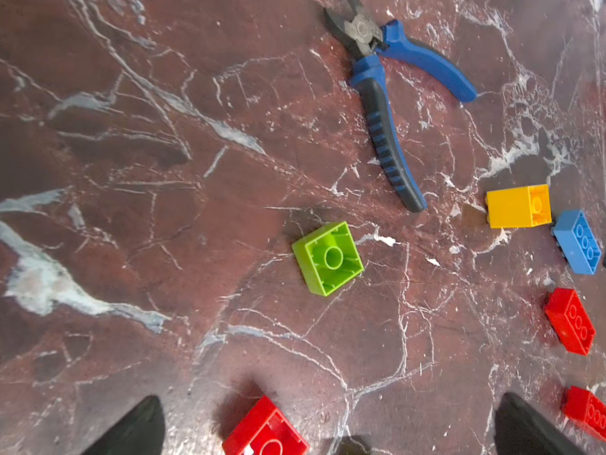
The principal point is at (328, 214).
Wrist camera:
Question: Assuming camera axes x right, y down, z forward, what's the position vector of the marble with respect to the gripper fingertips, in millimetres?
Answer: (-109, -88, 70)

